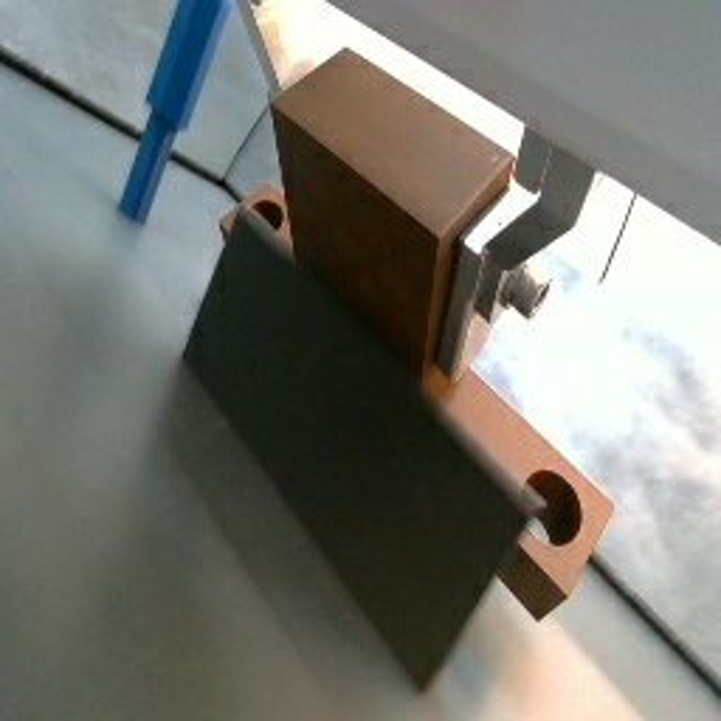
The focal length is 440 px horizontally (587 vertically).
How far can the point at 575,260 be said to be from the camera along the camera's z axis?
1.637ft

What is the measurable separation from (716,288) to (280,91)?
1.554 ft

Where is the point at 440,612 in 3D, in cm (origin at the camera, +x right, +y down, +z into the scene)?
(2.3, 4.8, 11.4)

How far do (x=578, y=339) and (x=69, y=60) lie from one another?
1.477 feet

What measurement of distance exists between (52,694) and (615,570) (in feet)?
1.065

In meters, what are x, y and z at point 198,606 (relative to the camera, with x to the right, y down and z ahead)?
(-0.033, 0.039, 0.093)

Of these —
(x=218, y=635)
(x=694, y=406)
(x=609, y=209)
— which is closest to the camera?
(x=218, y=635)

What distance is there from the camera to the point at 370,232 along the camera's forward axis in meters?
0.116

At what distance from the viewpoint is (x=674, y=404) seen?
35.5 cm

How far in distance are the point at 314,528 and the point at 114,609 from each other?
6.2cm

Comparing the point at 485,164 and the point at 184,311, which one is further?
the point at 184,311

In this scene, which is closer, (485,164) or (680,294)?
(485,164)

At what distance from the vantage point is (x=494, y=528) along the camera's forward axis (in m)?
0.108

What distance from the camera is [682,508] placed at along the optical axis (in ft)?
1.029

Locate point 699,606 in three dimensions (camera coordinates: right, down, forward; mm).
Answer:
(225, 118, 283)

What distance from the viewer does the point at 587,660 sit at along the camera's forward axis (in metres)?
0.189

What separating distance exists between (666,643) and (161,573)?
0.318m

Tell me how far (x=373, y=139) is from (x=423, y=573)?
0.087 metres

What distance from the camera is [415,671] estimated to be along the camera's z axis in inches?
4.57

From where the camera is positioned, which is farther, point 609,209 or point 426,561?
point 609,209

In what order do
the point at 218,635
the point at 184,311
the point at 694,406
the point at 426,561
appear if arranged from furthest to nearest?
the point at 694,406 > the point at 184,311 > the point at 426,561 > the point at 218,635

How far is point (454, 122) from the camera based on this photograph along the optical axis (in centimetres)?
11.8

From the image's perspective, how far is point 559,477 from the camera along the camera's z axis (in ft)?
0.495
